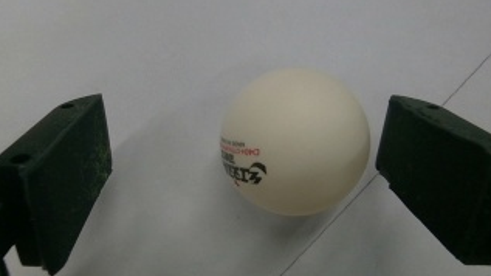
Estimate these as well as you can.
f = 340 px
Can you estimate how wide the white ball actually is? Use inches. 1.5 in
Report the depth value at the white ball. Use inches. 3.0 in
